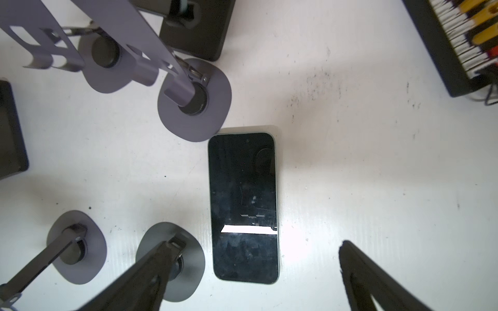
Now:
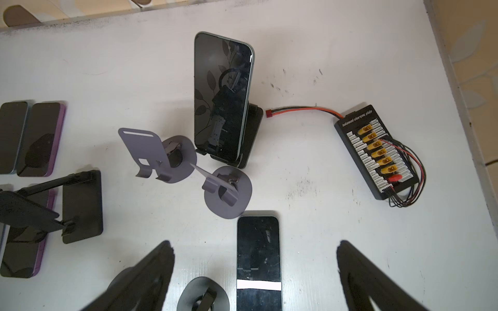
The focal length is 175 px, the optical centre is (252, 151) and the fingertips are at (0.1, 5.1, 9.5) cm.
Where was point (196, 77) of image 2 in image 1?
out of view
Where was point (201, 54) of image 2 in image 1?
out of view
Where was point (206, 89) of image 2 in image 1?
out of view
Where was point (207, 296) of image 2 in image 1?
[173, 248]
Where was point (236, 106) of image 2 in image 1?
out of view
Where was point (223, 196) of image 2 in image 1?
[185, 108]
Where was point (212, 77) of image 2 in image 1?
out of view
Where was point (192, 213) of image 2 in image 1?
[143, 135]
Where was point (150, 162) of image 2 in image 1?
[37, 38]
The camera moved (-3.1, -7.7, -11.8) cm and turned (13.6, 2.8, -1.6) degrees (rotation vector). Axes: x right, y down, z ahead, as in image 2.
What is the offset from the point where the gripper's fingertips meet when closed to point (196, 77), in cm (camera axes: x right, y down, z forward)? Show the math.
In image 1: out of view, so can't triangulate
Depth by eye: about 21.3 cm
Right of the camera: about -6.8 cm
Down from the camera: about -8.5 cm
Offset = (right, down, depth) - fingertips = (-6.8, -8.5, 21.3) - (0.1, 5.1, 9.5) = (-6.9, -13.6, 11.8) cm
Would closing now pinch that exact spot? no
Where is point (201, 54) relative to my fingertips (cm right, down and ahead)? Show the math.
In image 1: out of view, so can't triangulate
Depth by eye: about 19.9 cm
Right of the camera: about -5.8 cm
Down from the camera: about -10.4 cm
Offset = (right, down, depth) - fingertips = (-5.8, -10.4, 19.9) - (0.1, 5.1, 9.5) = (-5.9, -15.5, 10.4) cm
Would closing now pinch that exact spot? no
